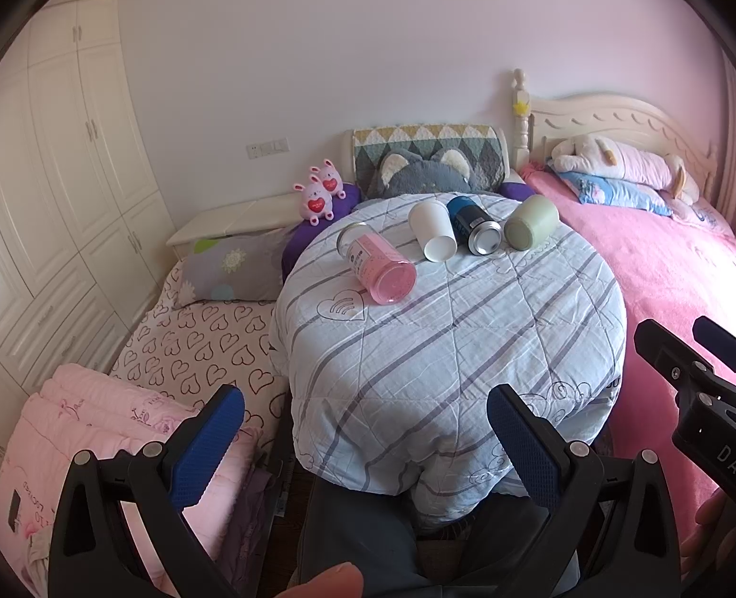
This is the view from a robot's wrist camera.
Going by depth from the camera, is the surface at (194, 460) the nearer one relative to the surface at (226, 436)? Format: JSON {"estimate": true}
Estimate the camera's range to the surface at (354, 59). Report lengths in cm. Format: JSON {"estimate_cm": 102.8}
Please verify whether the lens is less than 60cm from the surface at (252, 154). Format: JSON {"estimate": false}
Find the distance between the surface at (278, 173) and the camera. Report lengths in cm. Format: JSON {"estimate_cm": 147.0}
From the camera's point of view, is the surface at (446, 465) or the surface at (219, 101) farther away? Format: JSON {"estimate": "surface at (219, 101)"}
